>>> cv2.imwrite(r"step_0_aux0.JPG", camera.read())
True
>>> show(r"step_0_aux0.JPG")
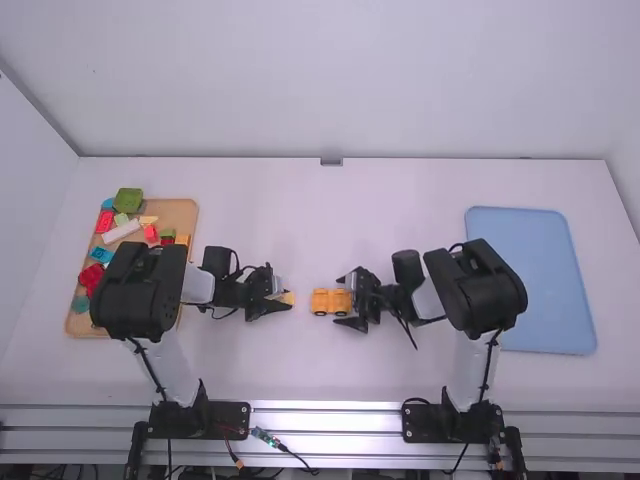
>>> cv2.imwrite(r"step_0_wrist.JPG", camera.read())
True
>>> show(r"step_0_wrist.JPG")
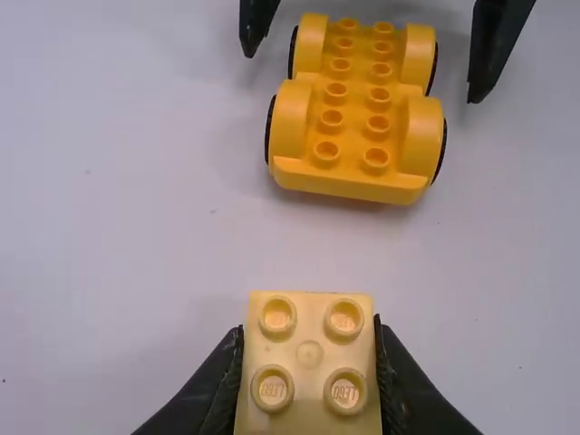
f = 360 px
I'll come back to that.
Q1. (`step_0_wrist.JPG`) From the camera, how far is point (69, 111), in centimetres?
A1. The camera's distance to point (69, 111) comes out to 15.7 centimetres.

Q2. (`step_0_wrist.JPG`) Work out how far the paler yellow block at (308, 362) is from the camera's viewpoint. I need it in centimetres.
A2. Seen from the camera, the paler yellow block at (308, 362) lies at a depth of 8.1 centimetres.

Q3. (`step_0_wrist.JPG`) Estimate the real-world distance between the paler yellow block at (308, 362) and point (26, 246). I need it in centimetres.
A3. The paler yellow block at (308, 362) and point (26, 246) are 10.6 centimetres apart.

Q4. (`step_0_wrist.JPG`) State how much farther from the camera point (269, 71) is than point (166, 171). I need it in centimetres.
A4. The depth gap between point (166, 171) and the farther point (269, 71) is 3.7 centimetres.

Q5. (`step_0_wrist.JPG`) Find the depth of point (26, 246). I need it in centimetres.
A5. From where the picture was taken, point (26, 246) is about 12.0 centimetres away.

